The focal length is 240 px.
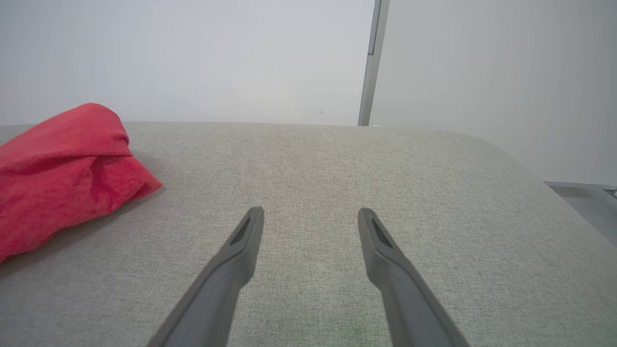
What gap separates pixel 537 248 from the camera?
0.685 ft

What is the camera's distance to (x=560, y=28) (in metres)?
0.486

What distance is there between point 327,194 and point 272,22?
0.423 meters

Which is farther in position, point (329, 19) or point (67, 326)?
point (329, 19)

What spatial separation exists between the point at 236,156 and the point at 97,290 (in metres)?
0.183

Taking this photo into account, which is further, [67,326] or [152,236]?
[152,236]

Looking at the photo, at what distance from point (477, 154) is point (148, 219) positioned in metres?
0.432

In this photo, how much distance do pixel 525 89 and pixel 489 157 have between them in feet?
1.305

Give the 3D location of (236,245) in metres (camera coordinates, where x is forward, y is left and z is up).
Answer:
(0.085, 0.025, -0.026)

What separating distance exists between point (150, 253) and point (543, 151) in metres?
0.956

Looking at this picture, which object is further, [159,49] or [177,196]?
[159,49]

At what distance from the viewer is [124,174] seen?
0.202 m

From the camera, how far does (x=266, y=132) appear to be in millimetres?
375

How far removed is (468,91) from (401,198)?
0.506 metres

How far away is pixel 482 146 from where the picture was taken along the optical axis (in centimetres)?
38.2

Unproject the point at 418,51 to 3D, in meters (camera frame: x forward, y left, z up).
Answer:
(0.536, -0.255, 0.282)

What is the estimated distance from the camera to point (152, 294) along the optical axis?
16.7cm

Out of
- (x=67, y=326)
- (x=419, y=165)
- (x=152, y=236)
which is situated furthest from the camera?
(x=419, y=165)

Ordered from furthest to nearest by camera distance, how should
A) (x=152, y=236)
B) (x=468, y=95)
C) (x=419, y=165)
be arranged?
(x=468, y=95) → (x=419, y=165) → (x=152, y=236)

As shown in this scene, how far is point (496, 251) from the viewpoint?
20.3cm

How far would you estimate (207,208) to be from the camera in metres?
0.228

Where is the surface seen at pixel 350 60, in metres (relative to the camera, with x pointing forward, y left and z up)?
(0.531, -0.096, 0.255)

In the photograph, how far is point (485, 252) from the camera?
0.202 meters
